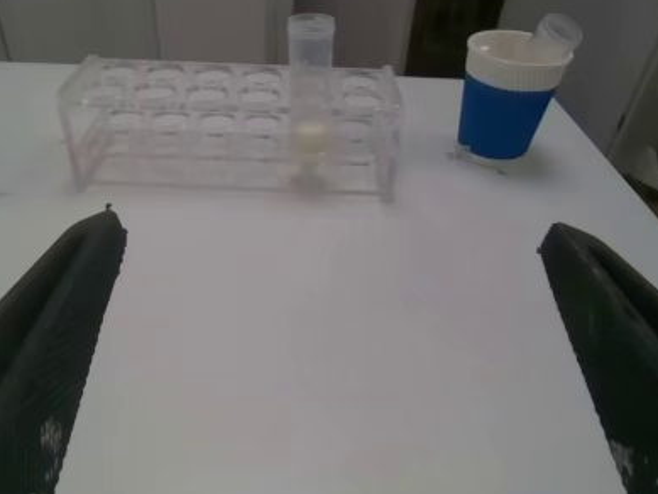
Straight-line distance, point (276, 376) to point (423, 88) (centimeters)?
40.5 cm
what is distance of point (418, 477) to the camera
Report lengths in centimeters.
24.7 cm
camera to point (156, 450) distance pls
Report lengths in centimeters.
24.5 cm
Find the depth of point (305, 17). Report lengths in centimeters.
37.2 cm
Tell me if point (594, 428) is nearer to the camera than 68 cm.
Yes
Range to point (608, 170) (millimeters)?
483 mm
